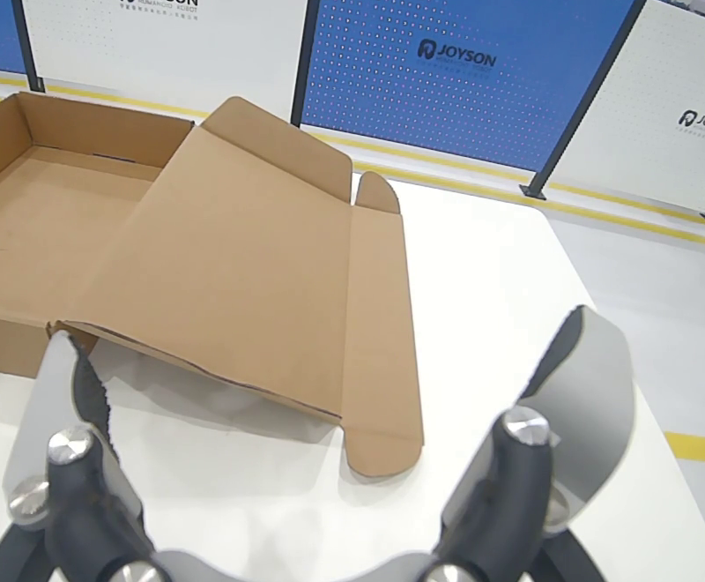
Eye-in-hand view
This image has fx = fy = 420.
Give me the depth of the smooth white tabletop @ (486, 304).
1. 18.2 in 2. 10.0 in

1

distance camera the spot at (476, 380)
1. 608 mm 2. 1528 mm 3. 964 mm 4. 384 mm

4

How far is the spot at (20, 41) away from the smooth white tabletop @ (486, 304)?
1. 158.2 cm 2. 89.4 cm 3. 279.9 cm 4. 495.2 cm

3

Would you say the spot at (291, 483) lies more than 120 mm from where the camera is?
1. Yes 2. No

1

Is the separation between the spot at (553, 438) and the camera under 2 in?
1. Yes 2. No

2

